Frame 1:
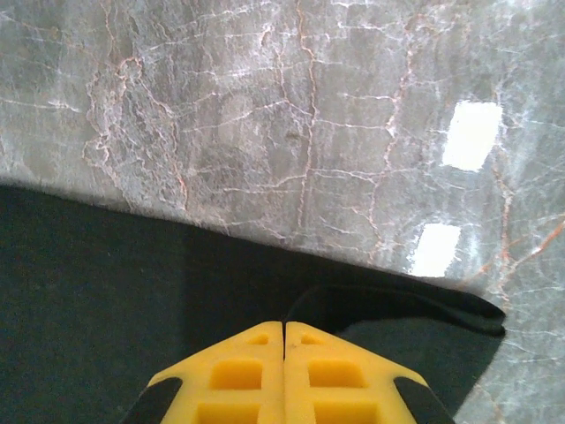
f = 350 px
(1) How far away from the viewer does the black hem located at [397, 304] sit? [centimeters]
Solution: 15.4 centimetres
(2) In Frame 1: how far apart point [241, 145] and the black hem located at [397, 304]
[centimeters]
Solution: 9.7 centimetres
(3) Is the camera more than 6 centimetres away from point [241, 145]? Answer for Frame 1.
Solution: yes
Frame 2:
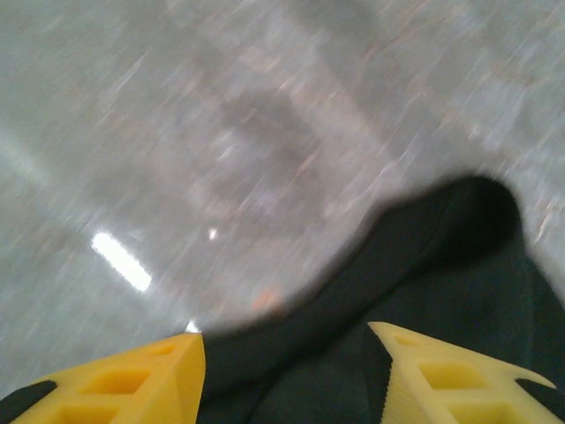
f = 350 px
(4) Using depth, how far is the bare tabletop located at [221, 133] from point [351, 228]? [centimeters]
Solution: 7.3 centimetres
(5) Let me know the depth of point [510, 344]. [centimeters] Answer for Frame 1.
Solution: 16.4 centimetres
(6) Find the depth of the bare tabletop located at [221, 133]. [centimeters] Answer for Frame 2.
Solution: 14.7 centimetres
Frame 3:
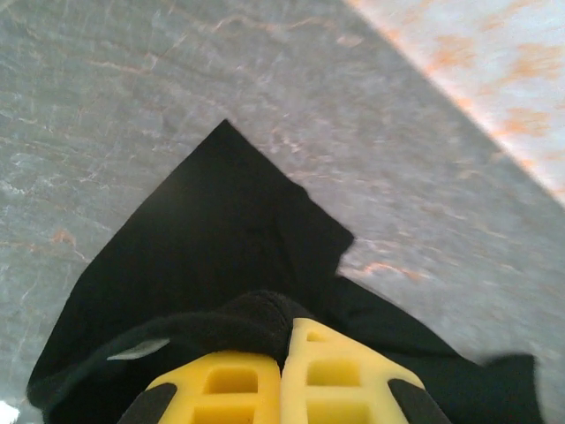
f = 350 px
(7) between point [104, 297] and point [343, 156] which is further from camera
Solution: point [343, 156]
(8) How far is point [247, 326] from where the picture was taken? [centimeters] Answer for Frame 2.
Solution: 17.2 centimetres
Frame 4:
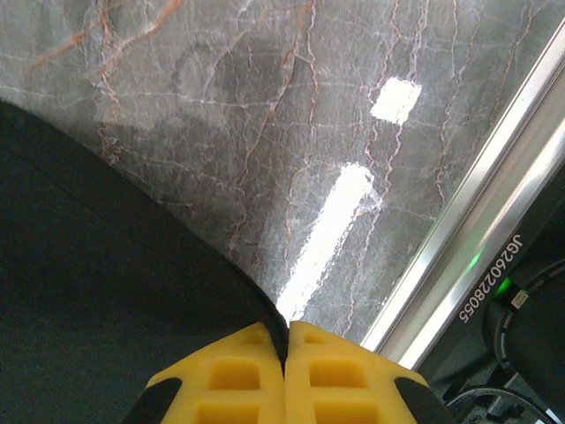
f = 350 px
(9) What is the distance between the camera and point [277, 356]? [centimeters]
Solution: 7.1 centimetres
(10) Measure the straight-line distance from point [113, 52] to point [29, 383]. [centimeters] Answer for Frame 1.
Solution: 16.4 centimetres
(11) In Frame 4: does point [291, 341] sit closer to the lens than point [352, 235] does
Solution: yes
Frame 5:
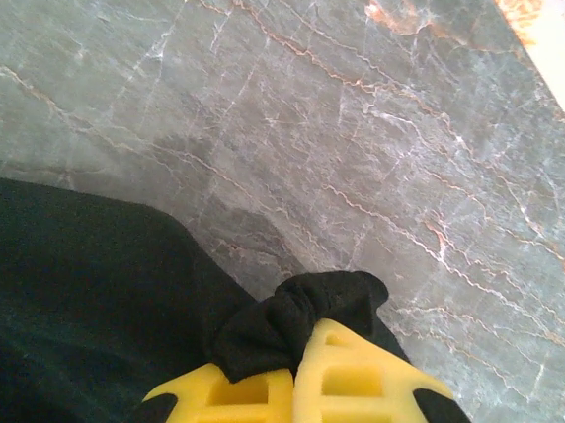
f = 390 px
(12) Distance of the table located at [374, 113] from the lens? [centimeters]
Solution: 17.1 centimetres
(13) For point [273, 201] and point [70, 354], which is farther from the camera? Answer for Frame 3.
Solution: point [273, 201]
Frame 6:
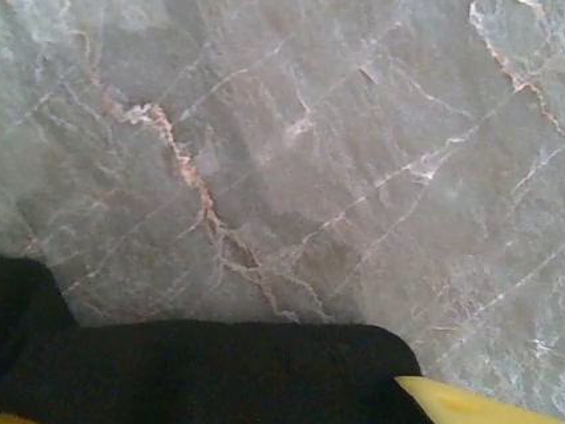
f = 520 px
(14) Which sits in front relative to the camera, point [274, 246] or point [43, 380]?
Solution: point [43, 380]
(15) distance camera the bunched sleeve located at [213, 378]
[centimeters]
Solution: 8.2 centimetres
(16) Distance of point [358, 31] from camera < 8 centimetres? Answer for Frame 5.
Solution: no
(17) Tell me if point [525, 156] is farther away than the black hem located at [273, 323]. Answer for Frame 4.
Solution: yes
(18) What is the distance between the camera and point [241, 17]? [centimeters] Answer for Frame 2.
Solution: 13.5 centimetres
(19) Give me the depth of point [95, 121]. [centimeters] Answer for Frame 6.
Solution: 8.0 centimetres
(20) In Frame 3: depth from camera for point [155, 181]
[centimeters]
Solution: 33.9 centimetres
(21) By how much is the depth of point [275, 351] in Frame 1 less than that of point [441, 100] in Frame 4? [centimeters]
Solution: 4.9 centimetres
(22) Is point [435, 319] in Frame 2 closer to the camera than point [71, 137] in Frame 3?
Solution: yes
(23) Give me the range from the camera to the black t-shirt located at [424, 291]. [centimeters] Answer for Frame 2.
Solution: 17.0 centimetres
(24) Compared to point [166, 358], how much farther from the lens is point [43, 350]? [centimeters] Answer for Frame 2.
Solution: 9.8 centimetres
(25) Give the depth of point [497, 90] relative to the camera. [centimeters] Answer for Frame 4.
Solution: 12.3 centimetres
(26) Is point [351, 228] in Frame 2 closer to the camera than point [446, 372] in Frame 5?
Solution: yes
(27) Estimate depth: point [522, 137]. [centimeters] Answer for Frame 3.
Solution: 49.3 centimetres
